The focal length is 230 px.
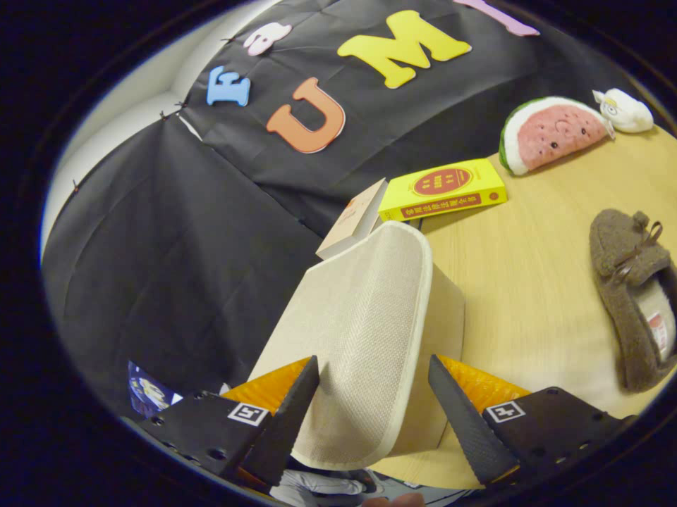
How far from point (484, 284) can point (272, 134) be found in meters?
1.019

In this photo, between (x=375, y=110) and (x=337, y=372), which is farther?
(x=375, y=110)

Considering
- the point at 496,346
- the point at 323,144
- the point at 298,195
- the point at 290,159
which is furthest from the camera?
the point at 298,195

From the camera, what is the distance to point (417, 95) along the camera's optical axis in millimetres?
522

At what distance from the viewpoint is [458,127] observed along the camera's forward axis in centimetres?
54.2

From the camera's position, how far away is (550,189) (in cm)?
25.6

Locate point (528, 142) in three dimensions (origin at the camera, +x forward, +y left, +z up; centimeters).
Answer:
(26.3, -34.5, 25.3)

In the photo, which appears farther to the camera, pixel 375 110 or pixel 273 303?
pixel 273 303

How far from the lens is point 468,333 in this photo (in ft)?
0.746

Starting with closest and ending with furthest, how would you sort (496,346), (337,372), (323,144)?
1. (337,372)
2. (496,346)
3. (323,144)

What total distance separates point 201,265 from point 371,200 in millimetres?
773

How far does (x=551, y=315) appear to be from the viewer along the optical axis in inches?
5.83

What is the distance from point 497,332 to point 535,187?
333 mm

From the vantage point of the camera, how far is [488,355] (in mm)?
182

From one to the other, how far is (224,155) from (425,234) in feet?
3.561

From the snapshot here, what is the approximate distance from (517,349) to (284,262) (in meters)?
0.961

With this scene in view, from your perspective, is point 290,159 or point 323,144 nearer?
point 323,144

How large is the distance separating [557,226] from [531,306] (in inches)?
6.10

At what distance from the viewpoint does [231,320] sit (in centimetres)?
86.0

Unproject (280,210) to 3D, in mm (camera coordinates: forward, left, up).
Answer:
(1064, 288, 234)

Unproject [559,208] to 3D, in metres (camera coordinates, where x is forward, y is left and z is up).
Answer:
(0.219, -0.338, 0.087)

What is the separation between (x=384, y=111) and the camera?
617 mm

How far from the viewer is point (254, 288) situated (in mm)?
935
